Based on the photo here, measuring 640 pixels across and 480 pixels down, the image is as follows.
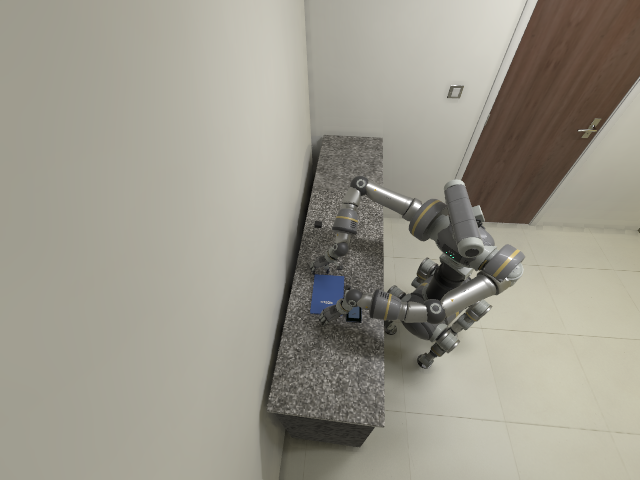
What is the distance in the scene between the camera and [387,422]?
192.5 centimetres

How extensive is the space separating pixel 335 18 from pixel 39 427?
6.948ft

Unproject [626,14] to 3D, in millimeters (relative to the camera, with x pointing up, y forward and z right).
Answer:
(1213, 1654, 1649)

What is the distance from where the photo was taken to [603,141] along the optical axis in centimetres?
221.6

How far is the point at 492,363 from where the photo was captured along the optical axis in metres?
2.13

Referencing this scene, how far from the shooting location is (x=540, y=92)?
78.69 inches

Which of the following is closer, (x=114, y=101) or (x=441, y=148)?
(x=114, y=101)

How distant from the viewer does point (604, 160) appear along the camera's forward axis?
233.3 cm

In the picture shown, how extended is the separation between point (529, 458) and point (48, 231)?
2.47 metres

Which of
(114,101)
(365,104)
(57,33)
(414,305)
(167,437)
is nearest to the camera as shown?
(57,33)

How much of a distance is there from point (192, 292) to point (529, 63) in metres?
2.31

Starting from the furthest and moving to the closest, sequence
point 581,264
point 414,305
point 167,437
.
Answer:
point 581,264
point 414,305
point 167,437

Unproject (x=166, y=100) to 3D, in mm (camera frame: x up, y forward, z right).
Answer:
(221, 488, -244)

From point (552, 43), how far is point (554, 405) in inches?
87.04

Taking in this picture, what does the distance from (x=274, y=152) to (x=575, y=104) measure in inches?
83.27

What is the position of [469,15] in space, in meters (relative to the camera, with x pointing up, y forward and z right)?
(1.254, 1.716, 0.835)

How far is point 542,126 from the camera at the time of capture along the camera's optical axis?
2.17 m

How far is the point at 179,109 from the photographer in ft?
1.73

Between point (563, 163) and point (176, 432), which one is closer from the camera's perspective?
point (176, 432)

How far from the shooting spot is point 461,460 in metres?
1.79

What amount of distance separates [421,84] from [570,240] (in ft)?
6.76

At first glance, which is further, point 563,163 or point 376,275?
point 563,163

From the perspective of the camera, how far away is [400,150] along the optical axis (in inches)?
95.38
